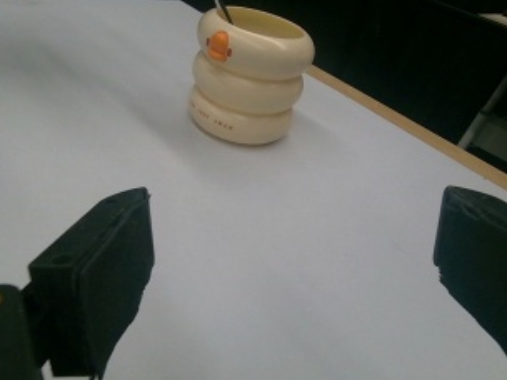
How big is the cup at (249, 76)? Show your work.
True size ~ 9.8 cm
Edges: (195, 59), (301, 94)
Size in the image = sqrt((301 - 195)**2 + (94 - 59)**2) = 112 px
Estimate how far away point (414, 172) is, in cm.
38.1
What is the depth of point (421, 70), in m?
1.59
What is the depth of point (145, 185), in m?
0.26
